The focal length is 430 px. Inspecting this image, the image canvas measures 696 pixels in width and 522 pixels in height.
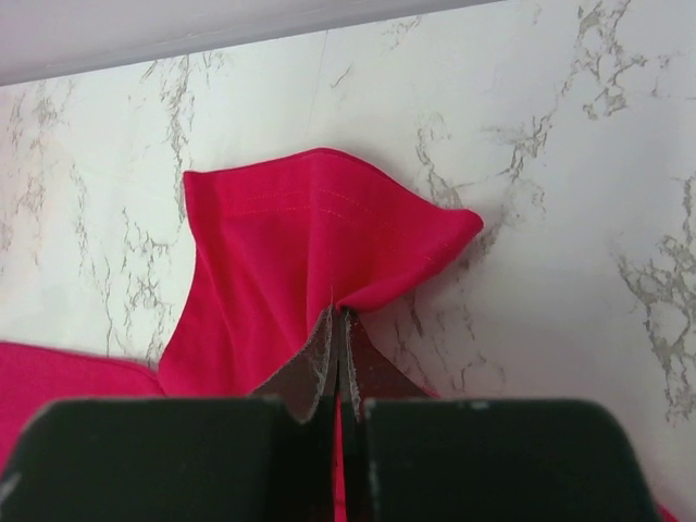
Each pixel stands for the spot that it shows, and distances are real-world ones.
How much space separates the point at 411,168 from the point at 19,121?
362mm

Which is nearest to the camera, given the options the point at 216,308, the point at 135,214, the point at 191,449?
the point at 191,449

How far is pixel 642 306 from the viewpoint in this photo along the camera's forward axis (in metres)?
0.13

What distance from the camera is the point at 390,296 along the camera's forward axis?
0.510 ft

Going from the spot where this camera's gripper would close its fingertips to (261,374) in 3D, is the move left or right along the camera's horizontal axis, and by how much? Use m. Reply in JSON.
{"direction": "left", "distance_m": 0.035}

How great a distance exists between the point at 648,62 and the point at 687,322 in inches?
3.29

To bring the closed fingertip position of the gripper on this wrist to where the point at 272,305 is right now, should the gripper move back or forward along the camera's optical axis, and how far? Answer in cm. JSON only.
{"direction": "forward", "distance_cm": 3.5}

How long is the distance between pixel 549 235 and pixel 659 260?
0.104ft

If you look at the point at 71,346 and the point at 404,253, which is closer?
the point at 404,253

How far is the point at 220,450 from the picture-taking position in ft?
0.10

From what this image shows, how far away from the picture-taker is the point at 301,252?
0.611ft

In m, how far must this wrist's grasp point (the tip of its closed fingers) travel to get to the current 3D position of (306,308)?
0.03

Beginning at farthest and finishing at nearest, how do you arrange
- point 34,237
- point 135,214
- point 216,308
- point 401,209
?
point 34,237 > point 135,214 > point 216,308 > point 401,209

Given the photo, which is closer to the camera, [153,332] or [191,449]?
[191,449]

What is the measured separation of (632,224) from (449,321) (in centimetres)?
6.6

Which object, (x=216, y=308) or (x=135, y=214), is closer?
(x=216, y=308)

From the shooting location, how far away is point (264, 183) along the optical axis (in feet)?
0.67

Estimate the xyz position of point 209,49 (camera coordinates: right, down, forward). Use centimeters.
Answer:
(-8.1, -12.6, 25.0)

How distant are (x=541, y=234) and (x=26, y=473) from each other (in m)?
0.15

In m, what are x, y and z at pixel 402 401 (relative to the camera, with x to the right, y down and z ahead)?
(0.005, 0.011, 0.034)

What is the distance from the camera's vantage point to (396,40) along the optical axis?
0.606ft

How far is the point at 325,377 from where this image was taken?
8.8 cm

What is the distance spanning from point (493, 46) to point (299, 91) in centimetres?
9.1

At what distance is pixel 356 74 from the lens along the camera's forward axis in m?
0.19

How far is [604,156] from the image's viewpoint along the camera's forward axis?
139 mm

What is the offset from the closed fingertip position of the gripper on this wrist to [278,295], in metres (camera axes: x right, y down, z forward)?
(-0.027, -0.007, 0.033)

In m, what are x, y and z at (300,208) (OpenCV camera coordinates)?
(-0.020, -0.024, 0.192)
